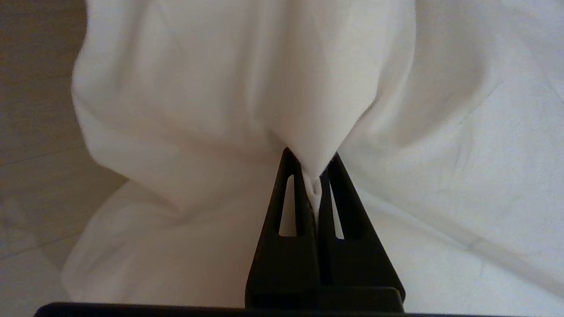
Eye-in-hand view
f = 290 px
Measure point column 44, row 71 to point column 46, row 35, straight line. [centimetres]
9.4 centimetres
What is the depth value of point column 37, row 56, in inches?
25.3 inches
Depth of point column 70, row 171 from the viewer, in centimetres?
60.8 centimetres
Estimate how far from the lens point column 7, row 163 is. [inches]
22.7 inches
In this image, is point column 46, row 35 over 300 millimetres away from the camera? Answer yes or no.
Yes
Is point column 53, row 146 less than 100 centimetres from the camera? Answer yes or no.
Yes
